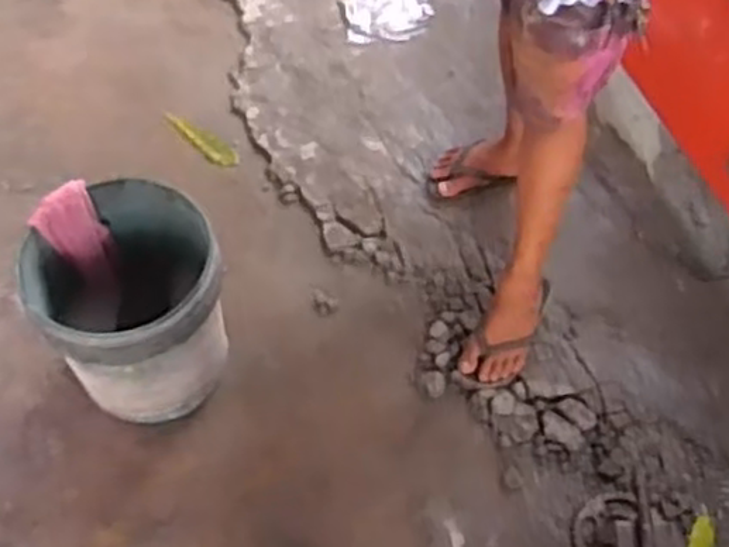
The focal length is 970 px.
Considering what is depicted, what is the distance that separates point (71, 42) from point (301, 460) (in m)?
1.287

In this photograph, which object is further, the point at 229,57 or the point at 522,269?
the point at 229,57

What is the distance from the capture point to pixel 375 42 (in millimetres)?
2306

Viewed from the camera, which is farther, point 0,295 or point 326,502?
point 0,295

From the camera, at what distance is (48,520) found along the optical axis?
1.645 meters

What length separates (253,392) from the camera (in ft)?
5.933

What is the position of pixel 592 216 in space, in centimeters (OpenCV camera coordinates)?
(48.0, -12.0, 203.0)

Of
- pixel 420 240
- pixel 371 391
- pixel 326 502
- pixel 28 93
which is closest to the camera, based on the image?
pixel 326 502

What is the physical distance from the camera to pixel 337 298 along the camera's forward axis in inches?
75.43

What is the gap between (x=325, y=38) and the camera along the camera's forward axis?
233.8 cm

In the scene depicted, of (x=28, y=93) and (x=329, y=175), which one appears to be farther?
(x=28, y=93)

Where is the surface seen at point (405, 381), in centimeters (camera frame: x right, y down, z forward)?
(7.6, 20.0, 180.1)

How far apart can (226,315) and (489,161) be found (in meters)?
0.618

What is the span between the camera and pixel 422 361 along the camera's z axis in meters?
1.814

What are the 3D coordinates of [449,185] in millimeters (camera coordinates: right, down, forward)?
(176, -183, 2014)

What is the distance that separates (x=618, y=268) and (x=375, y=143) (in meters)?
0.587

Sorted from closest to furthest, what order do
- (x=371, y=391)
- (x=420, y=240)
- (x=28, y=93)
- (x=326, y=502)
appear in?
(x=326, y=502) < (x=371, y=391) < (x=420, y=240) < (x=28, y=93)

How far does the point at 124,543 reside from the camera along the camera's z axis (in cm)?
161.8

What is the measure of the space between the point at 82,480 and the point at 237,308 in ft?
1.437

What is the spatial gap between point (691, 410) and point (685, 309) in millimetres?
227

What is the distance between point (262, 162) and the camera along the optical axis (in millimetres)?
2097

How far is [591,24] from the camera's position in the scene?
139.7cm

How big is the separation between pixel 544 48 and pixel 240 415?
84.3 cm
